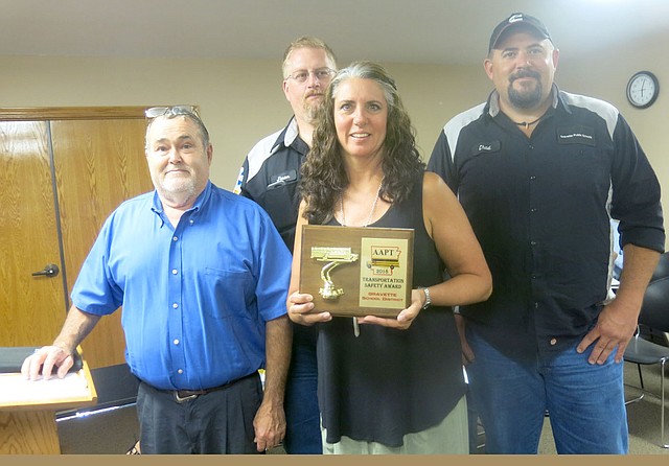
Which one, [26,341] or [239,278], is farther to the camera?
[26,341]

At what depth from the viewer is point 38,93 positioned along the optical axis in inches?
39.5

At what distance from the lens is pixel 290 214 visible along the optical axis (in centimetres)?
106

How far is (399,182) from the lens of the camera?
0.84 meters

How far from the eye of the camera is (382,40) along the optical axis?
0.98m

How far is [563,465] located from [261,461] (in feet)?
1.68

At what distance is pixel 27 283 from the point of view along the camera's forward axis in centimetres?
120

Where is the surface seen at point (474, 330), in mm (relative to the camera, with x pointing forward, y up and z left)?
(1034, -208, -297)

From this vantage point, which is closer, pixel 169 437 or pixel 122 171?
pixel 169 437

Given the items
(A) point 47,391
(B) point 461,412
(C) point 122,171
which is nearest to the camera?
(A) point 47,391

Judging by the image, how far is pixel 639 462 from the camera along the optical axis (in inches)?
32.6

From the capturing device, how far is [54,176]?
3.87 feet

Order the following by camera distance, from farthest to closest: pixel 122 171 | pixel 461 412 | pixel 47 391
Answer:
pixel 122 171, pixel 461 412, pixel 47 391

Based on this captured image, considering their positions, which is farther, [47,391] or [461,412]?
[461,412]

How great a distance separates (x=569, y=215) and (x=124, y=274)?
0.87 meters

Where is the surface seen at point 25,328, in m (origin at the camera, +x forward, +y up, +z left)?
(1.19, -0.23, 0.76)

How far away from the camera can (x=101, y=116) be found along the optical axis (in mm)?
1053

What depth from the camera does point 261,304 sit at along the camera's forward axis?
0.97 metres

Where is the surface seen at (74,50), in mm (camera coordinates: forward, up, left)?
(962, 361, 514)

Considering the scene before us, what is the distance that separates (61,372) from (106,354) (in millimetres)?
370

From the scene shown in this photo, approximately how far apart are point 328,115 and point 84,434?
3.67 ft

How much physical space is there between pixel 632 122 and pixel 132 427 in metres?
1.49

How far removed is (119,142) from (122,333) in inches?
17.7
